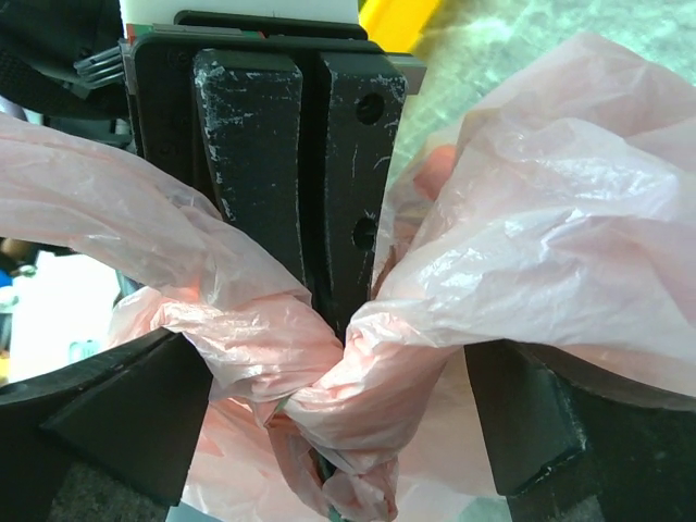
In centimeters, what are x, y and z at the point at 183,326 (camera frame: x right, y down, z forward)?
(-4.3, 1.7, 10.7)

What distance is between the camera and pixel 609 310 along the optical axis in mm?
88

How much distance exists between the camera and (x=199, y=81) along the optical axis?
84 mm

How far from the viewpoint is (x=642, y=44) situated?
0.227 metres

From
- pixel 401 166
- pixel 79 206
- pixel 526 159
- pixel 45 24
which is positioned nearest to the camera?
pixel 79 206

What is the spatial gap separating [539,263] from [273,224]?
0.199 feet

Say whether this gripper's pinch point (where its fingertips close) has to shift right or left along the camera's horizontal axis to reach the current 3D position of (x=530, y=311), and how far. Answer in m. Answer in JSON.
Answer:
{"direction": "right", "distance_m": 0.041}

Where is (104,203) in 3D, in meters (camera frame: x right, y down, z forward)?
(-0.052, -0.011, 0.087)

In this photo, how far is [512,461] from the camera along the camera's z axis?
0.101 meters

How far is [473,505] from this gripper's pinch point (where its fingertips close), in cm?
20.5

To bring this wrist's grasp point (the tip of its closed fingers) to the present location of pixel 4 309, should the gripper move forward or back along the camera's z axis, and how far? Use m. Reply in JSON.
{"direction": "forward", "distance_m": 2.056}

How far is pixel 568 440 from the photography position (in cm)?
7.4

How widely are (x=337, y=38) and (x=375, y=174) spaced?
3.4cm

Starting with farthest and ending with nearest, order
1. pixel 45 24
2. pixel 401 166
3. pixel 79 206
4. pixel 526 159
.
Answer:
pixel 401 166
pixel 45 24
pixel 526 159
pixel 79 206

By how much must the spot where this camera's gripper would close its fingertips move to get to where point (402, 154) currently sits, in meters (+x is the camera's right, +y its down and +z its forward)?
(0.044, -0.104, 0.205)

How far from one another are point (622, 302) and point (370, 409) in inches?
2.40

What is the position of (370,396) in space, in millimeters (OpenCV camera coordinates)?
(3, 33, 101)

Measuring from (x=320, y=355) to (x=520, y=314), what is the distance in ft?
0.158

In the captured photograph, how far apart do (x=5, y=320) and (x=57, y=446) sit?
2822mm

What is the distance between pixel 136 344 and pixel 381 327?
0.059 m

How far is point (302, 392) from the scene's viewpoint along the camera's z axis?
0.103 meters

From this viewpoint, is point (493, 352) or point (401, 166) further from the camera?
point (401, 166)

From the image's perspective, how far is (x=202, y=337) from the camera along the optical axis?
0.340 feet

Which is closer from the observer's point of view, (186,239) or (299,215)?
(186,239)

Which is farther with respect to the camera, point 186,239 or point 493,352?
point 493,352

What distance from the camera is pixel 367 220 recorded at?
0.379 feet

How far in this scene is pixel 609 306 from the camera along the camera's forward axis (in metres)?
0.087
